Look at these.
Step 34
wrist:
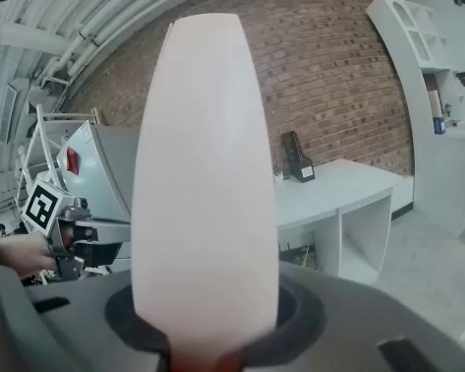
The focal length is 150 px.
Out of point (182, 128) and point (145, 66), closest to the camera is point (182, 128).
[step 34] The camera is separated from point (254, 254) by 63 millimeters.
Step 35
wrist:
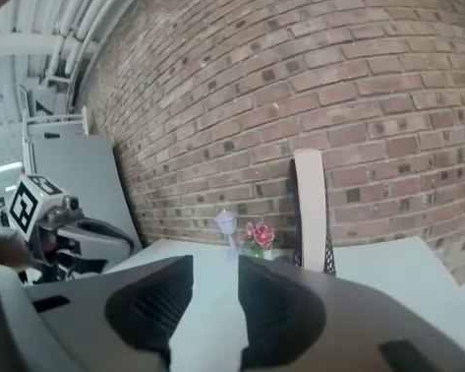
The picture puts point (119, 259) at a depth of 155 millimeters.
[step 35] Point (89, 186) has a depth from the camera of 643 millimeters.
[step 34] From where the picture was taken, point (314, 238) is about 1113 millimeters away.
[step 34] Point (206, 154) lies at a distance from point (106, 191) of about 889 millimeters.
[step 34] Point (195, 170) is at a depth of 65 millimeters.
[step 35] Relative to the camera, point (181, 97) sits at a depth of 550 millimeters.
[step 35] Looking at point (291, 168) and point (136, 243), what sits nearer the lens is point (291, 168).
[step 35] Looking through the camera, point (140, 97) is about 656 millimeters away.
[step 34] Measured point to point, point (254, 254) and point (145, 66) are 1593 millimeters apart.
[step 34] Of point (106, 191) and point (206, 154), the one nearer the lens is point (206, 154).
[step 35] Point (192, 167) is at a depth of 615 millimeters.
